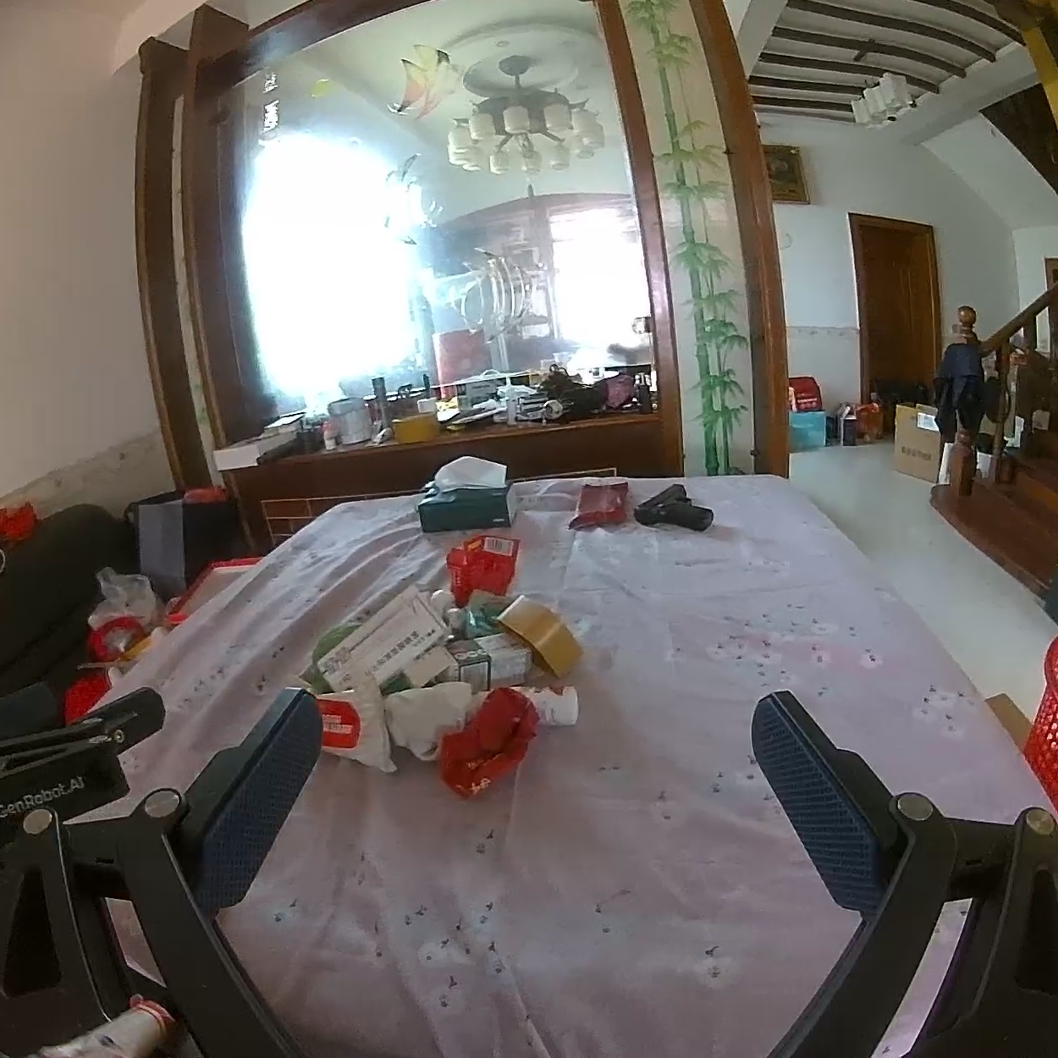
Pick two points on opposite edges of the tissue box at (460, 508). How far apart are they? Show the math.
True size: about 15.7 cm
Edge pixels: (417, 509), (514, 507)
Size in the image = sqrt((514 - 417)^2 + (509 - 507)^2) = 97 px
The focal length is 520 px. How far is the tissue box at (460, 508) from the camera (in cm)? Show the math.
Distance from the camera = focal length * true size / size in the image = 520 * 15.7 / 97 = 84.2 cm
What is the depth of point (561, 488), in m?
0.931
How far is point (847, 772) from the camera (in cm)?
7.3
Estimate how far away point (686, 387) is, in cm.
119.5
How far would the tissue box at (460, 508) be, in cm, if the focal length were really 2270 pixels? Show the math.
Distance from the camera = focal length * true size / size in the image = 2270 * 15.7 / 97 = 367.4 cm
